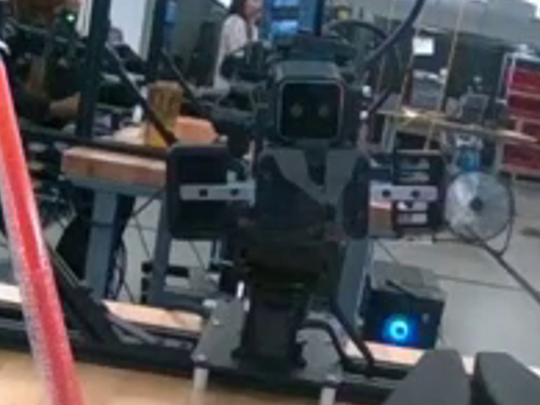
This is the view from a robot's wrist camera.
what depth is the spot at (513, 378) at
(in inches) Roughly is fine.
4 inches

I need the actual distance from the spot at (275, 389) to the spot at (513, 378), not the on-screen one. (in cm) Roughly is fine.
71 centimetres

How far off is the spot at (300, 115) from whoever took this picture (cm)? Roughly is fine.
62 centimetres

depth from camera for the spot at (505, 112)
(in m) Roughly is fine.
5.19 metres

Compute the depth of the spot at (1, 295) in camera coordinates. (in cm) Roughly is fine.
92 centimetres

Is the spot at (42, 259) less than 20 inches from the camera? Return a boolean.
true

